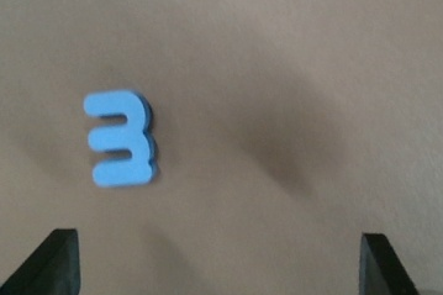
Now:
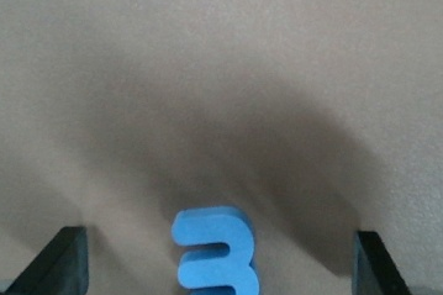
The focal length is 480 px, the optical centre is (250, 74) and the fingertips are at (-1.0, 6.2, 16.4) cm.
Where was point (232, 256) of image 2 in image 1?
[129, 125]
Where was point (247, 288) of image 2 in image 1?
[141, 151]
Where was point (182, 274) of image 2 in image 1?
[91, 139]
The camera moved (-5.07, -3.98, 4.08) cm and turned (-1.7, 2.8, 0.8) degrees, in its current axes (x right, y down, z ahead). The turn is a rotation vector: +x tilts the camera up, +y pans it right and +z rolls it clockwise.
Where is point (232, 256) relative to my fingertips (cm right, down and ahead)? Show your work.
In image 1: (129, 125)
Lens distortion: small
Without the rotation = (129, 125) rotated by (1.7, -2.8, -0.8) degrees = (105, 113)
Disparity in y = 113 - 256 = -143 px
Pixels from centre = 113 - 74 = 39 px
Depth = (focal length * move down - pixels from centre * move ahead) / disparity = (480 * (-3.98) - 39 * 4.08) / (-143) = (-1910.4 - 159.12) / (-143) = -2069.52 / (-143) = 14.5 cm
Right of the camera = (x - centre x) * depth / focal length = (232 - 250) * 14.5 / 480 = -0.5 cm
Down from the camera = (y - centre y) * depth / focal length = (256 - 74) * 14.5 / 480 = 5.5 cm
Offset = (right, down, depth) - fingertips = (-0.5, 5.5, 14.5) - (-1.0, 6.2, 16.4) = (0.5, -0.7, -1.9) cm
Between the fingers? yes
